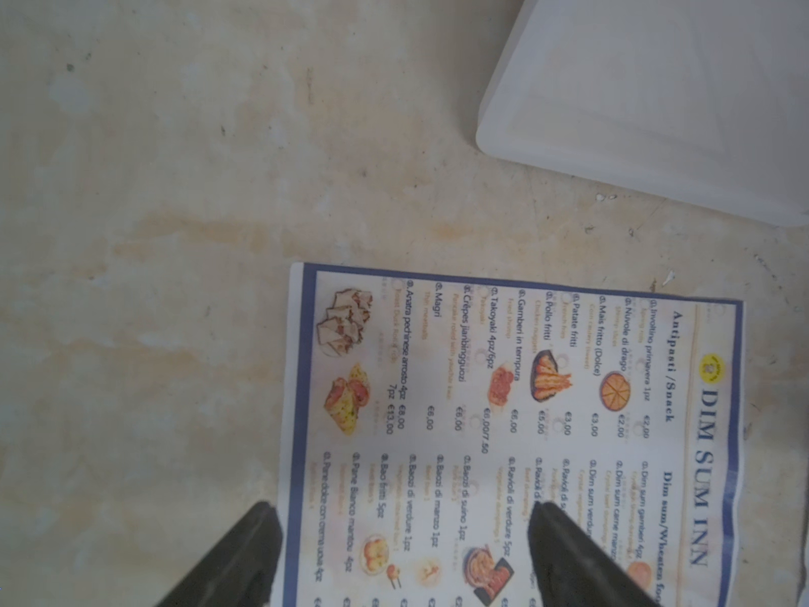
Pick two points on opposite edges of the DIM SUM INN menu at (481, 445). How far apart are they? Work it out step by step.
Actual size ≈ 20.6 cm
Opposite edges: (282, 434), (739, 460)
Size in pixels = √((739 - 282)² + (460 - 434)²) = 458 px
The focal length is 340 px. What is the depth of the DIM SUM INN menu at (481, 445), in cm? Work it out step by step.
Depth = focal length × actual size / size in pixels = 340 × 20.6 / 458 = 15.3 cm
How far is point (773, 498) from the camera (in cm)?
15.8
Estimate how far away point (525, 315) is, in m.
0.146
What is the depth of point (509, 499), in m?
0.145
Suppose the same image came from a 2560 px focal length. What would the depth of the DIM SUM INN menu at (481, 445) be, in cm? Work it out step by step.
Depth = focal length × actual size / size in pixels = 2560 × 20.6 / 458 = 115.1 cm
